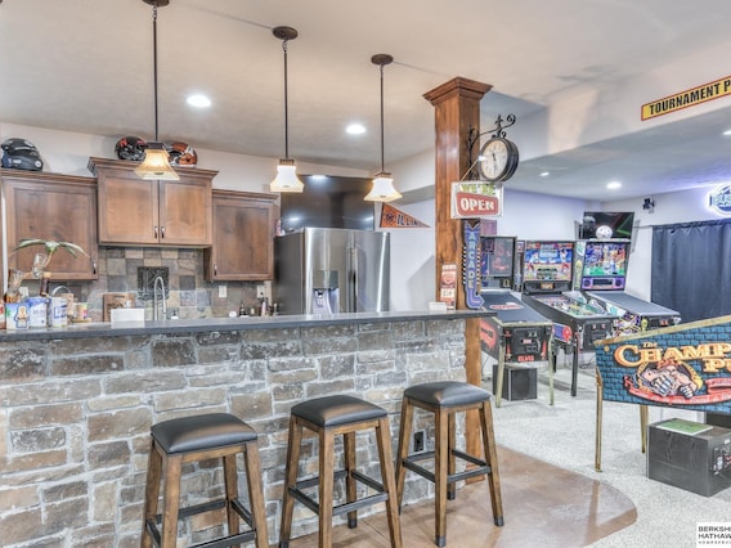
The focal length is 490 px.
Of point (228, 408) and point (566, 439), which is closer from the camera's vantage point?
point (228, 408)

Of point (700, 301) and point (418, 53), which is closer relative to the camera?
point (418, 53)

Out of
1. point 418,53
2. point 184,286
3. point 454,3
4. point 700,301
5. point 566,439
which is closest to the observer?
point 454,3

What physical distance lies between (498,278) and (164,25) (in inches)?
169

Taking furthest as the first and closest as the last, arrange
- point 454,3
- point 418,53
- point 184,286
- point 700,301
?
point 700,301 > point 184,286 > point 418,53 > point 454,3

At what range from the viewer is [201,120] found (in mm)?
4331

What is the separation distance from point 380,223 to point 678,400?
13.7 ft

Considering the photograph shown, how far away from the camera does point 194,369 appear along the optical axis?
226cm

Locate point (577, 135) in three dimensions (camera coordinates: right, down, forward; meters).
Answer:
(1.64, -1.07, 3.72)

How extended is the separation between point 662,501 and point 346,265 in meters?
3.35

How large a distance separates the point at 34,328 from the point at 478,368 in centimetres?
236

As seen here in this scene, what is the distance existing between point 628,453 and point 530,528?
60.1 inches

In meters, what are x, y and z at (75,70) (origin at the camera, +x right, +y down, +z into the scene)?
(-1.91, -1.35, 3.31)

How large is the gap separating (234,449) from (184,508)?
0.49 metres

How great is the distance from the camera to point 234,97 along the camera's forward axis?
3.76 meters

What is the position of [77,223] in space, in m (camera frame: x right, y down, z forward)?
(-2.56, -0.45, 4.46)

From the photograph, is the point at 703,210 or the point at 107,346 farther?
the point at 703,210

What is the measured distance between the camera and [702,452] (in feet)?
9.44

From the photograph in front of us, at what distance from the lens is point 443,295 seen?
10.5 ft

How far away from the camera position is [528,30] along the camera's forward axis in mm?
2719

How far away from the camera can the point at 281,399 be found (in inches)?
96.6

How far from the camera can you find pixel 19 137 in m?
4.50

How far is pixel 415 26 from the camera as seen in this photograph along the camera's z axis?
8.83 feet
